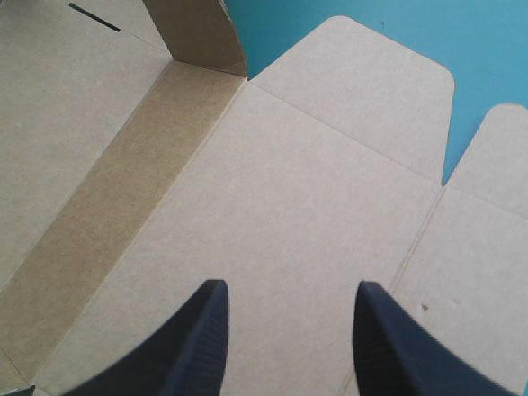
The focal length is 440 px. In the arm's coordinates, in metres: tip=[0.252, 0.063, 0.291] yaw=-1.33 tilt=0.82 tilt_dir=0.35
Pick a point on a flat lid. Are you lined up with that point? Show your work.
Flat lid: pixel (296, 180)
Where the gripper would land if lowered straight down: (318, 373)
Offset right in the image ≈ -0.016 m
Offset up in the image ≈ 0.149 m
Image right, in the arm's axes = (cos(yaw), sin(yaw)) = (cos(-1.33), sin(-1.33)) = (0.238, -0.971)
Image up, in the arm's axes = (-sin(yaw), cos(yaw)) = (0.971, 0.238)
Move = offset right × image right + offset up × image up = -0.016 × (0.238, -0.971) + 0.149 × (0.971, 0.238) = (0.141, 0.051) m
Goal = tip + move = (0.252, 0.063) + (0.141, 0.051) = (0.393, 0.114) m
Length of the move = √(0.141² + 0.051²) = 0.150 m
Lined up (within 0.02 m)? 0.150 ≥ 0.02, so no
